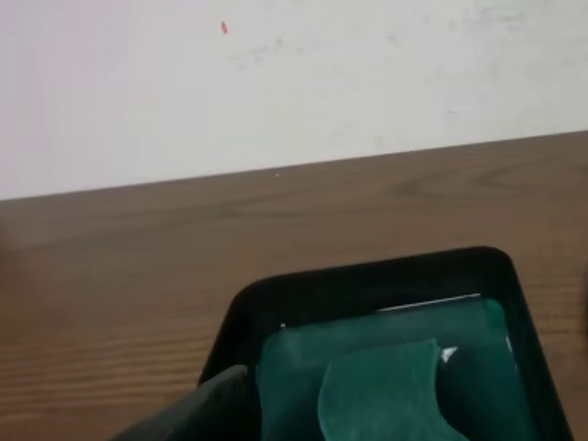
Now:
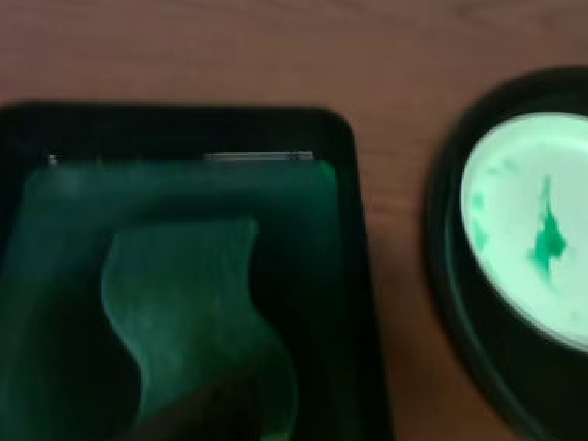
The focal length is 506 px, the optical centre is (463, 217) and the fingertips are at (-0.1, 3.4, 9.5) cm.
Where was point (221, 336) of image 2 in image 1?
[415, 436]
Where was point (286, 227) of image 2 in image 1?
[465, 363]
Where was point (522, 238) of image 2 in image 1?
out of view
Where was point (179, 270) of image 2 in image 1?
[377, 385]
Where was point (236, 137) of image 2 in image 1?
[416, 286]
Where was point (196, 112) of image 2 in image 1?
[385, 266]
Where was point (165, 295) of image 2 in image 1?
[367, 408]
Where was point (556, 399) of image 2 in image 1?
out of view
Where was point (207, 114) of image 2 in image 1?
[393, 267]
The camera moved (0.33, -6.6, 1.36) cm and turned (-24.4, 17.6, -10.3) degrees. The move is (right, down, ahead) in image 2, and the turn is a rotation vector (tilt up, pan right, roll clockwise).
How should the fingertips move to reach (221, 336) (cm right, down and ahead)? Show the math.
Match in image 1: (415, 436)
Lens distortion: small
Corrected for the turn = (415, 436) rotated by (24.4, -17.6, 10.3) degrees = (237, 190)
Shift in y = 190 - 336 = -146 px
Pixels from centre = 190 - 217 = -27 px
Depth = (focal length × move down - pixels from centre × move ahead) / shift = (506 × (-6.6) - (-27) × 1.36) / (-146) = (-3339.6 - (-36.72)) / (-146) = -3302.88 / (-146) = 22.6 cm
Right of the camera ≈ -11.0 cm
Down from the camera ≈ 5.4 cm
From the fingertips = (right, down, depth) - fingertips = (-11.0, 5.4, 22.6) - (-0.1, 3.4, 9.5) = (-10.9, 2.0, 13.1) cm
Between the fingers? no
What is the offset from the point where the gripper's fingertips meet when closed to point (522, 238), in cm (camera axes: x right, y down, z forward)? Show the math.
Match in image 1: out of view, so can't triangulate
Depth ≈ 33.3 cm
Right of the camera = (x - centre x) × depth / focal length = (522 - 463) × 33.3 / 506 = 3.9 cm
Down from the camera = (y - centre y) × depth / focal length = (238 - 217) × 33.3 / 506 = 1.4 cm
From the fingertips = (right, down, depth) - fingertips = (3.9, 1.4, 33.3) - (-0.1, 3.4, 9.5) = (4.0, -2.0, 23.8) cm
Between the fingers? no
